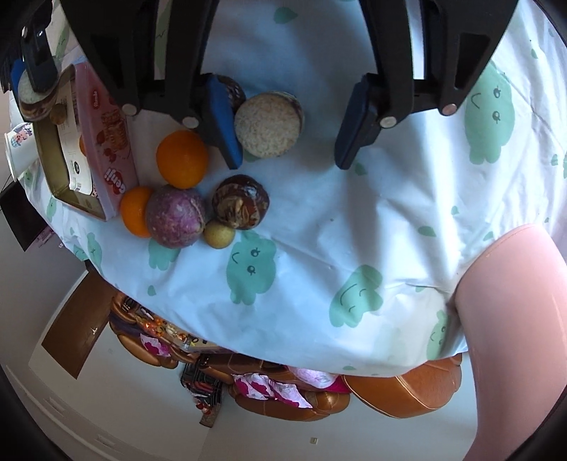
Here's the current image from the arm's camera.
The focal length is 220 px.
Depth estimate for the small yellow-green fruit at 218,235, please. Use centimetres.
15.9 cm
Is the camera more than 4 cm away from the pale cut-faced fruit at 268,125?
Yes
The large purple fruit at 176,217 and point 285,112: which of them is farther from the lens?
The large purple fruit at 176,217
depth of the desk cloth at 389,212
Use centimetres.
12.1 cm
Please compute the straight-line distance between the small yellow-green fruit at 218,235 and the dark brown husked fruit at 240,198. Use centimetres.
4.2 cm
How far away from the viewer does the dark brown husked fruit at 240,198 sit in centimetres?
13.5 cm
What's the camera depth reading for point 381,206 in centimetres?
12.1 cm
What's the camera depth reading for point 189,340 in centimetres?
146.4 cm
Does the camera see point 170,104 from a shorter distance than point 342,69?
Yes
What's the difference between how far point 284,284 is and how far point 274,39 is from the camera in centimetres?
8.4 cm
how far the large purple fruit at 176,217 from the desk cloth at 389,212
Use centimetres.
13.7 cm
